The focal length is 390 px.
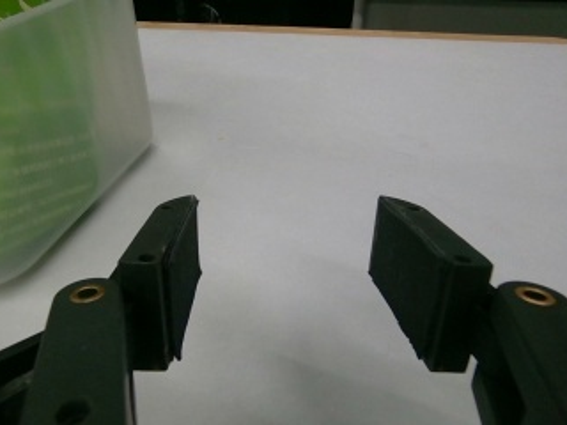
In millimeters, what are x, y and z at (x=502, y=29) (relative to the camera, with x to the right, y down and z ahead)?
(739, -623, 1361)

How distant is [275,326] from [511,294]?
0.275 feet

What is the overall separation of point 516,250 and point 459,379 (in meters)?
0.07

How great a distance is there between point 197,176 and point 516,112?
196 millimetres

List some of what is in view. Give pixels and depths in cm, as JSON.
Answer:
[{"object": "bin", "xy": [29, 140], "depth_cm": 13.5}]

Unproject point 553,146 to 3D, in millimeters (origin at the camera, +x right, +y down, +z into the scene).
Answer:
(144, -36, 218)

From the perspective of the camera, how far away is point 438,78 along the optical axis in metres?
0.28

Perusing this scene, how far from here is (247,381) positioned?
12.3 centimetres

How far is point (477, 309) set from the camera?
75 mm

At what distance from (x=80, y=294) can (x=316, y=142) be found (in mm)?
176

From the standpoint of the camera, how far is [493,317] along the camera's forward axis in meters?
0.07

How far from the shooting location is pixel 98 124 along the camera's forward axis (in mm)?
170

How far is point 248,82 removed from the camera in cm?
28.7

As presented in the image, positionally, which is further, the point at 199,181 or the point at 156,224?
the point at 199,181

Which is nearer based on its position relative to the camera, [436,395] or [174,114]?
[436,395]

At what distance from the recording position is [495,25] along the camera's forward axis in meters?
1.36

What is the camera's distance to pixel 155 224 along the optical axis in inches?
3.37

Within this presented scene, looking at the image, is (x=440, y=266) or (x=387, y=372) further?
(x=387, y=372)
